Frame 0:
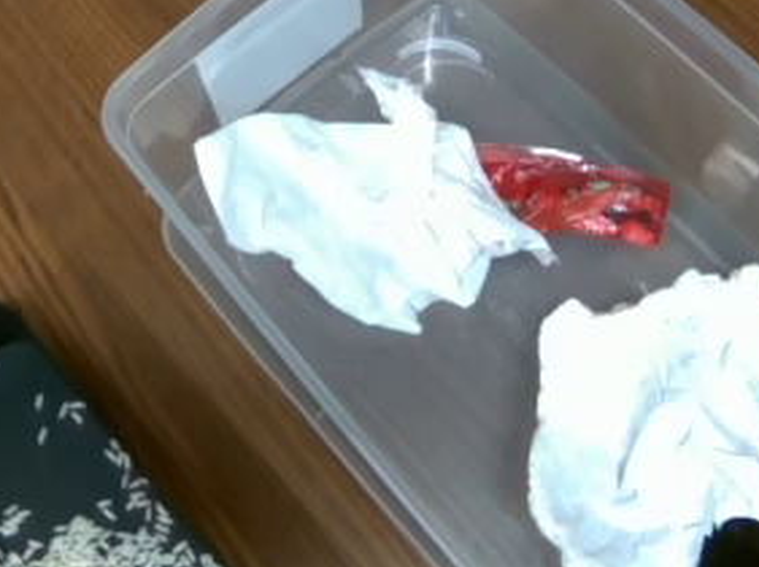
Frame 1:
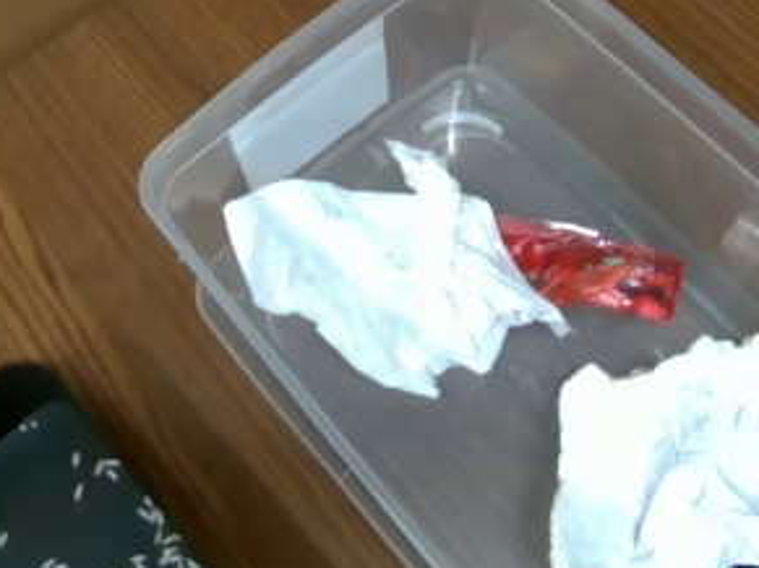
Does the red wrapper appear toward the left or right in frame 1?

right

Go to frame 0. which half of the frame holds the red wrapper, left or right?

right

